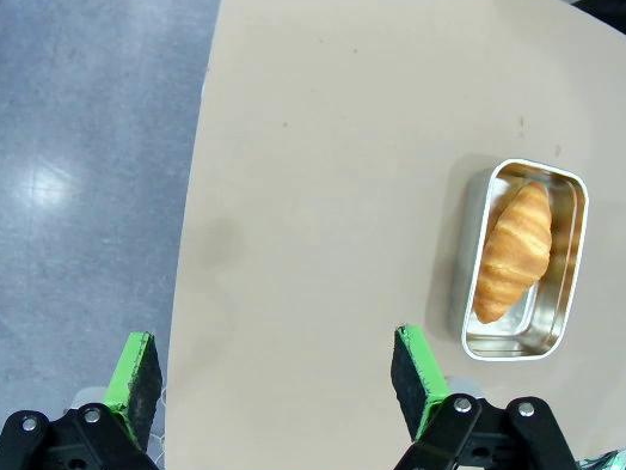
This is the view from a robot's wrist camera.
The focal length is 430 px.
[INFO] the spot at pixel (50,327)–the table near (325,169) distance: 1205 mm.
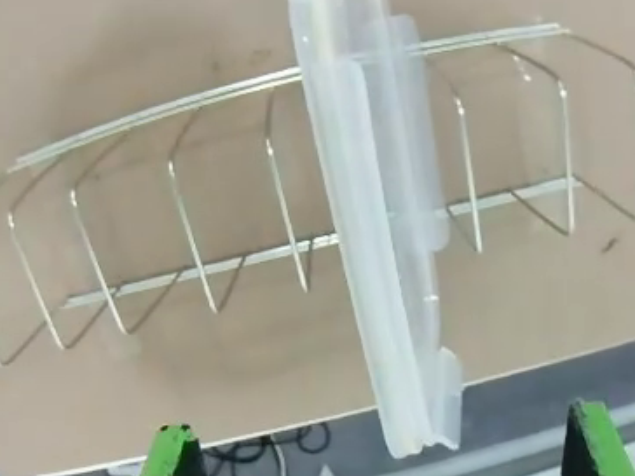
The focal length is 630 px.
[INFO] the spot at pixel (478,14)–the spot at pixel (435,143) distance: 72 mm.
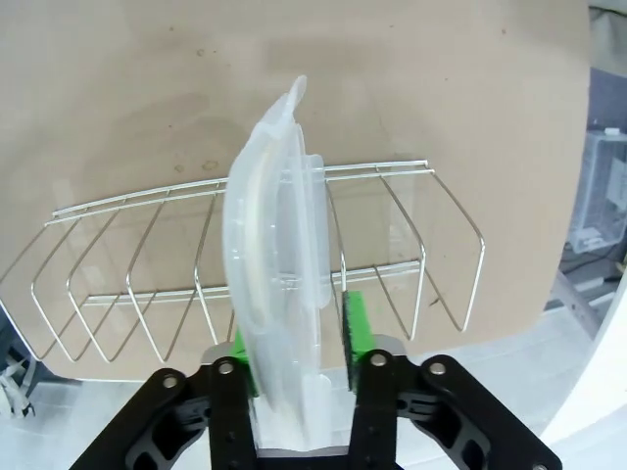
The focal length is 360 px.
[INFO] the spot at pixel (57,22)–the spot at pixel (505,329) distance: 493 mm.
